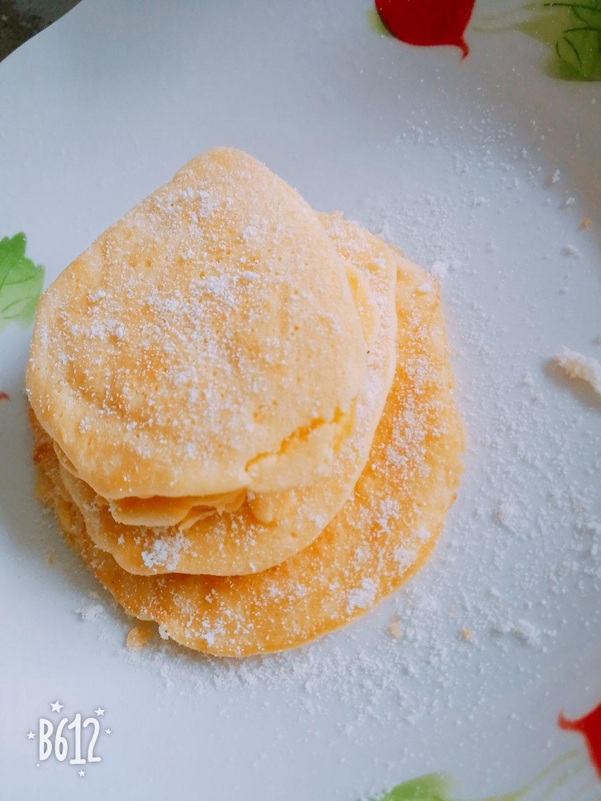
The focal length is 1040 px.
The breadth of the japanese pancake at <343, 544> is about 4 inches.
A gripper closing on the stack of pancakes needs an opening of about 4 inches.
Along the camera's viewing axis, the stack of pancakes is 9 inches out.
